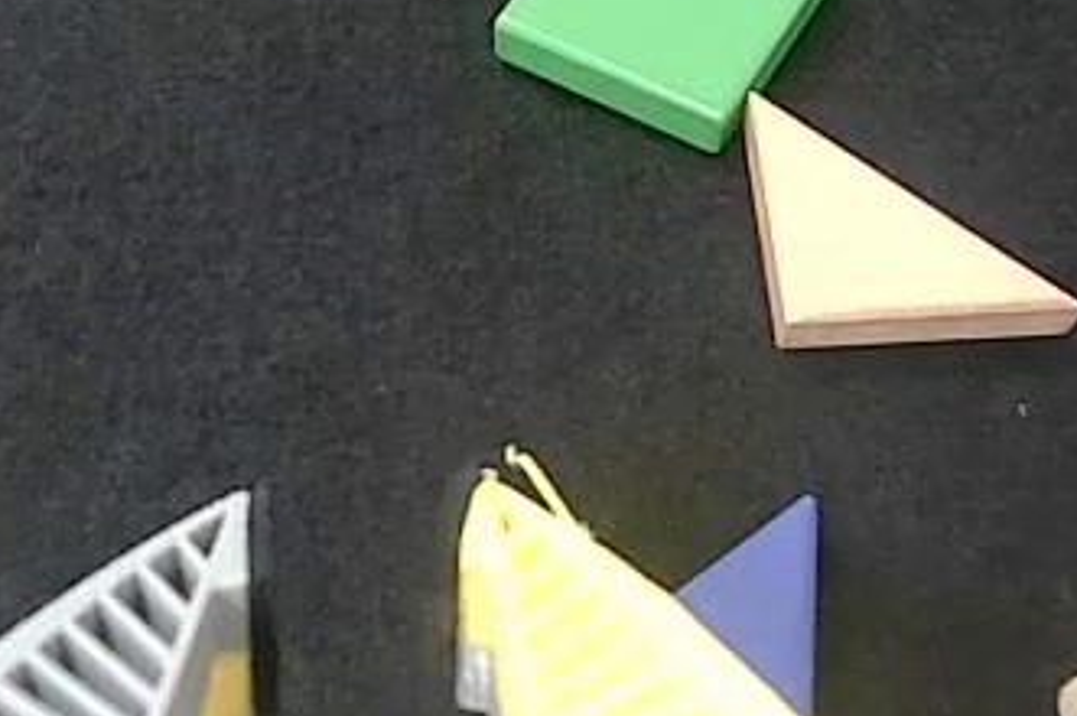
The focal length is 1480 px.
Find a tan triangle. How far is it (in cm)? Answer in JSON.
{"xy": [889, 255], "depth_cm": 18.0}
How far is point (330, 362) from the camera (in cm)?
18.9
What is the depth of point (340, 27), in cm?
21.6
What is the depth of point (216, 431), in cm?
18.6
